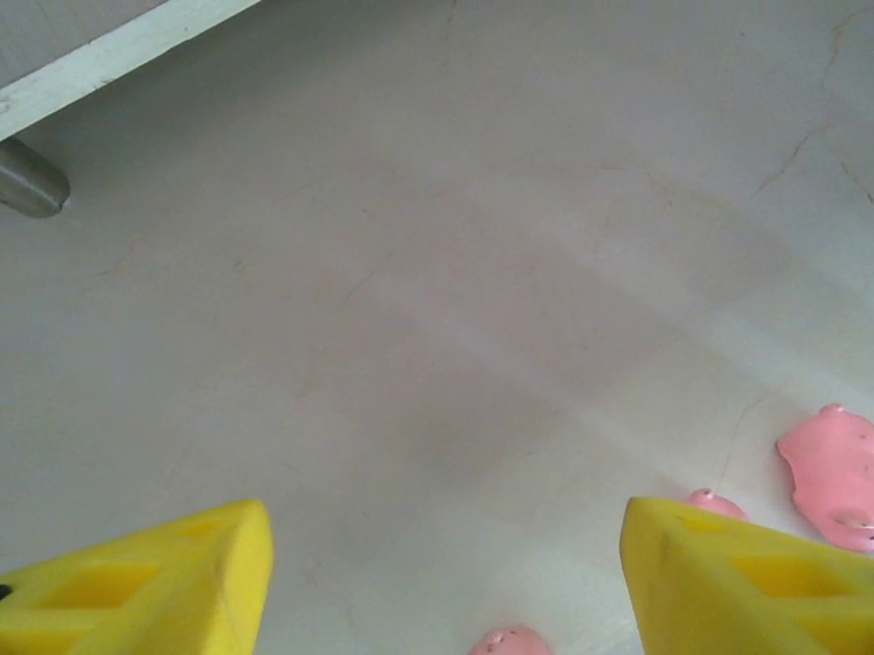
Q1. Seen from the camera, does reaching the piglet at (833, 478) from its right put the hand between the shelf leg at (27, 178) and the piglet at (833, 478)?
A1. no

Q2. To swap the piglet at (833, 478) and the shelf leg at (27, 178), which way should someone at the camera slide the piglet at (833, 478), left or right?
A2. left

